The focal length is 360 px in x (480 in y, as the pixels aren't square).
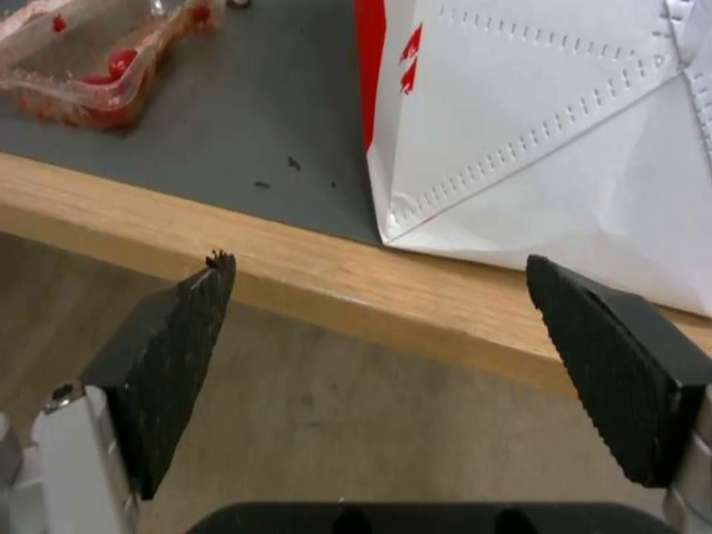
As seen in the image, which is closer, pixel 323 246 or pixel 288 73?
pixel 323 246

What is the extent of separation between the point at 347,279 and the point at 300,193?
6.2 cm

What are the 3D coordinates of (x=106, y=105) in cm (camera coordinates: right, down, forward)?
(-16.2, -8.0, 23.0)

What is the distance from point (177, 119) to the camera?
10.29 inches

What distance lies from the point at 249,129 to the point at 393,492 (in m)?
0.80

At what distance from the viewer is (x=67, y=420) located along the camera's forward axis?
0.197ft

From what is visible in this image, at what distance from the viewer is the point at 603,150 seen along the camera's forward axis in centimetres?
14.9

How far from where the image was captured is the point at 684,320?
181 millimetres

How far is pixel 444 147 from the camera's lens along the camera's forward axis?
0.17 m

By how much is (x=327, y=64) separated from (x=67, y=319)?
3.629 ft

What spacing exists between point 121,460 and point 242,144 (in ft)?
0.68

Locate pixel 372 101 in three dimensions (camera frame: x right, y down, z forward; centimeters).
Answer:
(0.7, -6.7, 19.1)

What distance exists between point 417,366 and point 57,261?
1159mm

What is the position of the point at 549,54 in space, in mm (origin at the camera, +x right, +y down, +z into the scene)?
(74, -62, 138)

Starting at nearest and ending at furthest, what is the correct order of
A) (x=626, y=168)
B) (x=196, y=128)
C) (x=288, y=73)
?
(x=626, y=168), (x=196, y=128), (x=288, y=73)

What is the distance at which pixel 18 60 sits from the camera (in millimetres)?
254

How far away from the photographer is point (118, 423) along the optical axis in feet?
0.23

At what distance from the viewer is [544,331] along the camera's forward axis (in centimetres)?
17.8

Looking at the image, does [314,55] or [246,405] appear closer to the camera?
[314,55]

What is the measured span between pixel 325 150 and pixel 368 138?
56 millimetres

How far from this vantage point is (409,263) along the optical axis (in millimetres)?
198

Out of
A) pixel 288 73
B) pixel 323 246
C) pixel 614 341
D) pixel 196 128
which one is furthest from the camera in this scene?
pixel 288 73

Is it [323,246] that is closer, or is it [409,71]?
[409,71]
